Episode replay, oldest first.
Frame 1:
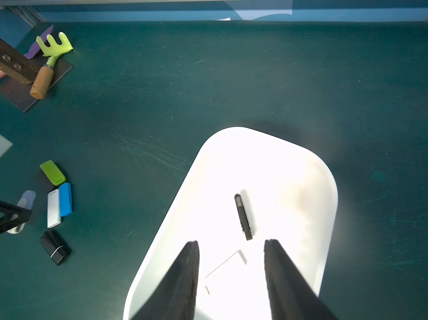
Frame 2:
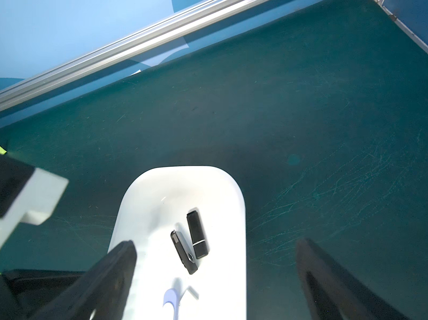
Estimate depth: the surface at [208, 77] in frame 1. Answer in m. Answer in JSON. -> {"result_m": 0.371}
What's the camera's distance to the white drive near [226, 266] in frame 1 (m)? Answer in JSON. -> {"result_m": 0.239}
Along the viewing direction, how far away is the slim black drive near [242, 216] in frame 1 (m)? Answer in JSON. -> {"result_m": 0.248}
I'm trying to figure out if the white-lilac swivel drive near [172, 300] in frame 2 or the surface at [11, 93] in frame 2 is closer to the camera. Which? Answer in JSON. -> {"result": "white-lilac swivel drive near [172, 300] in frame 2"}
